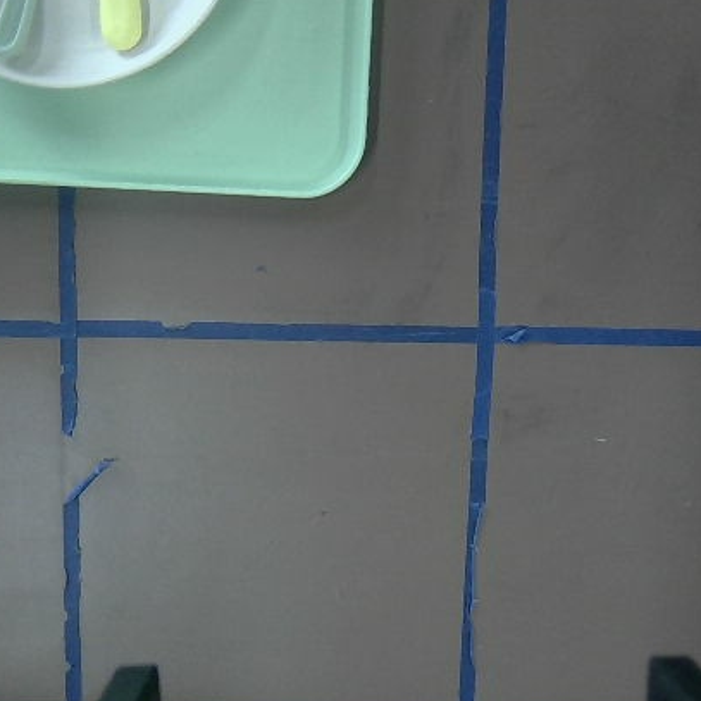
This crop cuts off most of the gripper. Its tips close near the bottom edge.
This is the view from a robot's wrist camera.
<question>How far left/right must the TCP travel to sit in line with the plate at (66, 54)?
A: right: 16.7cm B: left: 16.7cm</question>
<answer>B</answer>
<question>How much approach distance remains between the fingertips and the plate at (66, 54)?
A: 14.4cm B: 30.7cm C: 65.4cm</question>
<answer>B</answer>
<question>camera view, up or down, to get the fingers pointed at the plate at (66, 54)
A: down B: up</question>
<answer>B</answer>
